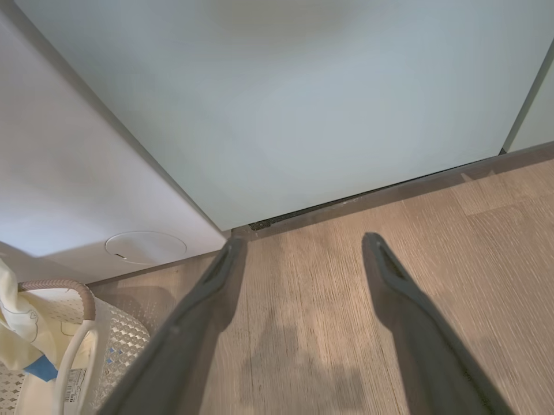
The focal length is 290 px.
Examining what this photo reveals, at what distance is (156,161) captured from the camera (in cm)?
31.6

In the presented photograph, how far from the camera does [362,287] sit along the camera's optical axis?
0.413 m

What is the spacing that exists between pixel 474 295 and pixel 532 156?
287 mm

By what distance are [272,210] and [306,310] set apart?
15.8 centimetres

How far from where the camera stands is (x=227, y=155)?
31.1 cm

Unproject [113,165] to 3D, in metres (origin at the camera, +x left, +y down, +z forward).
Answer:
(0.166, -0.043, 0.304)

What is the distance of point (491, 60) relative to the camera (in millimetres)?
249

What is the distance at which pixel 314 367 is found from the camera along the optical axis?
14.82 inches

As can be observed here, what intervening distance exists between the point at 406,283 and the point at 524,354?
0.388 meters

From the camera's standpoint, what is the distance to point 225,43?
21.6cm

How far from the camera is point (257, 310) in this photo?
0.442 meters

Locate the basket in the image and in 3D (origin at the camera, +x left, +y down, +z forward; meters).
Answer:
(127, 334), at (0.206, 0.176, 0.406)

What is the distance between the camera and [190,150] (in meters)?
0.298

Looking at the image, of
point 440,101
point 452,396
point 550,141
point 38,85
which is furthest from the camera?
point 550,141

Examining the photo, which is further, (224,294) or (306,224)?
(306,224)

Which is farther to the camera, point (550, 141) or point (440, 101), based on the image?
point (550, 141)

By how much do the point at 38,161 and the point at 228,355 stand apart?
334 millimetres

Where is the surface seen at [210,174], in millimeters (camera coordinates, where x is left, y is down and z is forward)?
(75, -37, 332)
